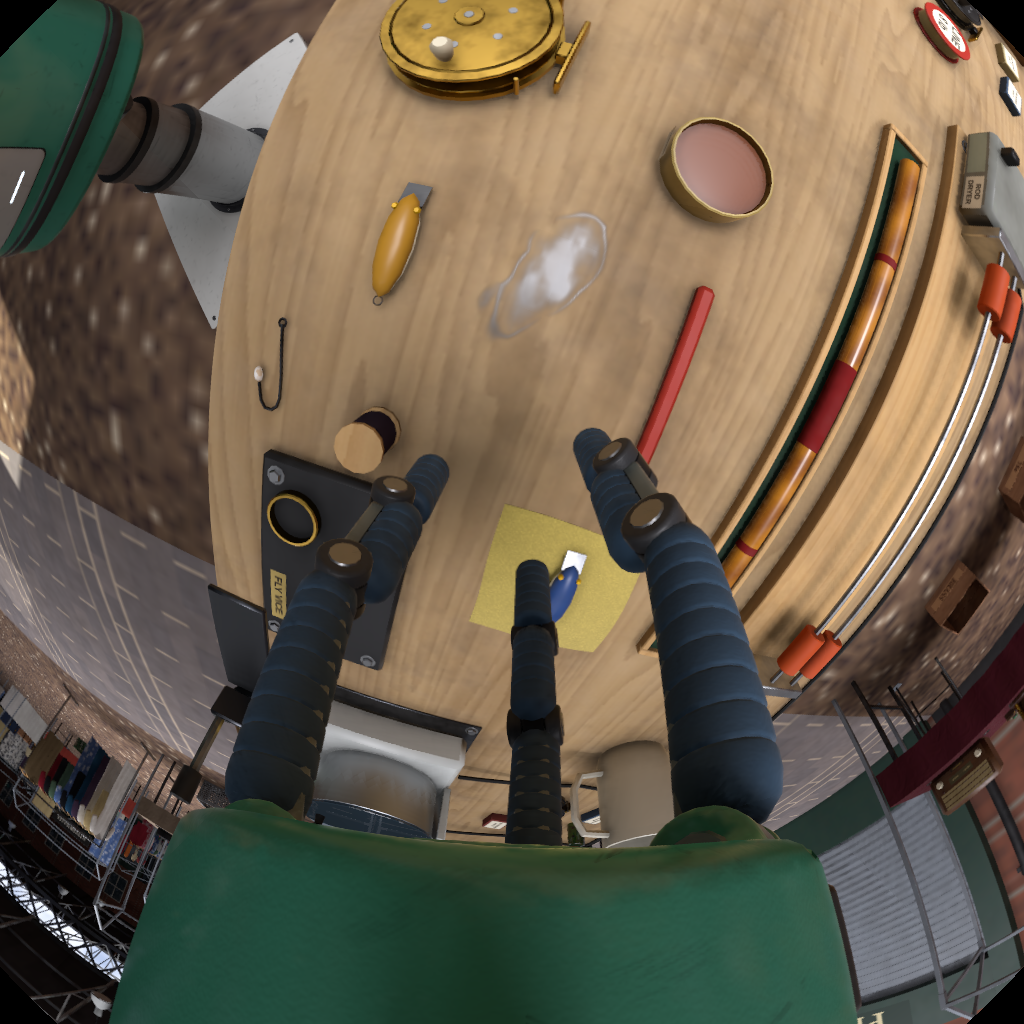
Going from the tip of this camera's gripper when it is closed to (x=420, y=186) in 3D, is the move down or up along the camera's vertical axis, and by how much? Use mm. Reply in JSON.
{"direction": "up", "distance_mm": 193}

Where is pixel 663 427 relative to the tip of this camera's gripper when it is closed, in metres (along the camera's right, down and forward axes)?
(0.095, -0.055, 0.083)

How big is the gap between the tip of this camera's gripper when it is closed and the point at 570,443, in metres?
0.12

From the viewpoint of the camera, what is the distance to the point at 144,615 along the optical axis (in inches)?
63.97

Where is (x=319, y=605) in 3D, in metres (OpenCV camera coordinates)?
(-0.042, 0.020, 0.082)

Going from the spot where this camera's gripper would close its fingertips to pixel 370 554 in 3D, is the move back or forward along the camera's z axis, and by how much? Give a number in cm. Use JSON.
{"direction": "back", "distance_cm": 6.6}

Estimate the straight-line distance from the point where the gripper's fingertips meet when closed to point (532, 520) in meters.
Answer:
0.13

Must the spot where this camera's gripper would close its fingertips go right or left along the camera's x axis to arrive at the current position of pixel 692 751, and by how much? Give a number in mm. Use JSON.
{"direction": "right", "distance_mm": 21}

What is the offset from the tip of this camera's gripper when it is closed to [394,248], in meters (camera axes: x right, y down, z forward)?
(-0.069, -0.150, 0.028)

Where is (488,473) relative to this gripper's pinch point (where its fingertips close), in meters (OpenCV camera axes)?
(-0.018, -0.027, 0.113)

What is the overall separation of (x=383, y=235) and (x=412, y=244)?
0.060 feet

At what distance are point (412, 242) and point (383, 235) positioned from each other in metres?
0.02

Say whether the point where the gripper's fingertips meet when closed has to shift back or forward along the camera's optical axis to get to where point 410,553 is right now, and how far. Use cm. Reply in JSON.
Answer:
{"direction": "back", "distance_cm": 4.9}

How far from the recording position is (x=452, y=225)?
202 millimetres

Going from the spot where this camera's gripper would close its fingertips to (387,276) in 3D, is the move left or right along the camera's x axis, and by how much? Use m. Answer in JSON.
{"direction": "left", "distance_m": 0.074}

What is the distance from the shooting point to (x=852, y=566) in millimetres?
292

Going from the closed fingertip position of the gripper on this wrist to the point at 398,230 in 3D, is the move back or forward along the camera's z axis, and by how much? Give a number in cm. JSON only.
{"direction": "forward", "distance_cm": 2.2}

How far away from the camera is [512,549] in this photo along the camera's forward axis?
0.31 meters

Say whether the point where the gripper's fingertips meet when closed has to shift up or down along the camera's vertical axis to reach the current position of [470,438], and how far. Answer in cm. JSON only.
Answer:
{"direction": "up", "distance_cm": 4.9}

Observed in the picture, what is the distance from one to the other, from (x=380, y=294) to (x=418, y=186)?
7.2 cm
